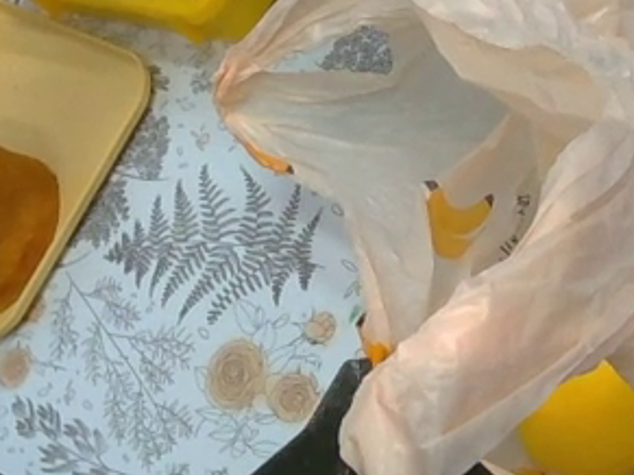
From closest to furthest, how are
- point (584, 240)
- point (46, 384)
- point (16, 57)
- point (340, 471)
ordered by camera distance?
point (340, 471) → point (584, 240) → point (46, 384) → point (16, 57)

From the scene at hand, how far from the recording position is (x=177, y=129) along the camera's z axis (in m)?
0.57

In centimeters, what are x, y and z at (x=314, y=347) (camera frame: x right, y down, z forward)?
(-0.1, 5.9, 46.0)

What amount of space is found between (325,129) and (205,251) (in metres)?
0.13

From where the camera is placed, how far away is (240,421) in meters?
0.47

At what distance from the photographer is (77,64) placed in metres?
0.64

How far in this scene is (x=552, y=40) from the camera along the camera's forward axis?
8.00 inches

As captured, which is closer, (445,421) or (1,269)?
(445,421)

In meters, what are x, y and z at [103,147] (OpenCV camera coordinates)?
(-0.142, -0.060, 0.591)

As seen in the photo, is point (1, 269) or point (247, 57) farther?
point (1, 269)

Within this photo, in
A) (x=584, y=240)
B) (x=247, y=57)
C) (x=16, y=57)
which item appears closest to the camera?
(x=584, y=240)

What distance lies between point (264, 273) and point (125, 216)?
0.12 meters

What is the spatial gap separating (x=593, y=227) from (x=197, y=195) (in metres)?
0.43

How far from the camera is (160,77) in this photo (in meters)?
0.59

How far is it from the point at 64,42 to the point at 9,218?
16.2 centimetres

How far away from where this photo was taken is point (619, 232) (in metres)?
0.12

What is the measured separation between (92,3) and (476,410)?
51.8 centimetres

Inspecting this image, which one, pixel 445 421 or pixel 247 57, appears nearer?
pixel 445 421

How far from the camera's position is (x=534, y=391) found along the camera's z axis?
0.11 metres

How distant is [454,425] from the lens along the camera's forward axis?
0.10 metres

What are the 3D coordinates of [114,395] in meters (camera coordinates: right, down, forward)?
(-0.120, 0.094, 0.517)

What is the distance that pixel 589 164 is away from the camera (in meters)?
0.13

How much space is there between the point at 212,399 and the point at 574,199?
38.4 centimetres
